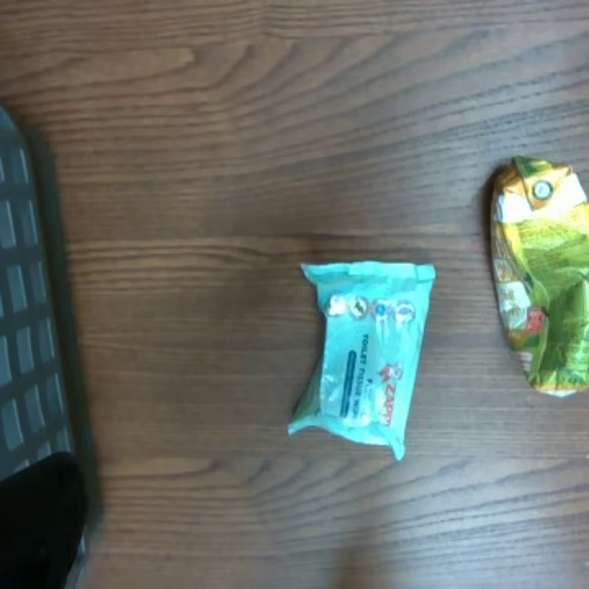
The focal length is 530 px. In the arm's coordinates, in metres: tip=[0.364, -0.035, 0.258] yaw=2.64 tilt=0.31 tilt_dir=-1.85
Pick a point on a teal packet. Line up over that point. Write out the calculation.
Teal packet: at (373, 293)
Where the gripper would land: (381, 289)
Gap right in the picture ≈ -0.005 m
Gap up in the picture ≈ -0.003 m
Picture right, in the arm's axes = (cos(yaw), sin(yaw)) = (cos(2.64), sin(2.64)) = (-0.877, 0.481)
Picture up, in the arm's axes = (-sin(yaw), cos(yaw)) = (-0.481, -0.877)
Move = gap right × picture right + gap up × picture up = -0.005 × (-0.877, 0.481) + (-0.003) × (-0.481, -0.877) = (0.006, 0.000) m
Goal = tip + move = (0.364, -0.035) + (0.006, 0.000) = (0.370, -0.035) m
Distance to move = √(0.006² + 0.000²) = 0.006 m
Lined up before the move (within 0.02 m)? 0.006 < 0.02, so yes
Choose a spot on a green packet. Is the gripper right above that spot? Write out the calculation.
Green packet: at (544, 218)
Where the gripper would land: (381, 289)
Gap right in the picture ≈ 0.089 m
Gap up in the picture ≈ 0.045 m
Picture right, in the arm's axes = (cos(yaw), sin(yaw)) = (cos(2.64), sin(2.64)) = (-0.877, 0.481)
Picture up, in the arm's axes = (-sin(yaw), cos(yaw)) = (-0.481, -0.877)
Move = gap right × picture right + gap up × picture up = 0.089 × (-0.877, 0.481) + 0.045 × (-0.481, -0.877) = (-0.100, 0.003) m
Goal = tip + move = (0.364, -0.035) + (-0.100, 0.003) = (0.264, -0.032) m
Distance to move = √((-0.100)² + 0.003²) = 0.100 m
Lined up (within 0.02 m)? 0.100 ≥ 0.02, so no
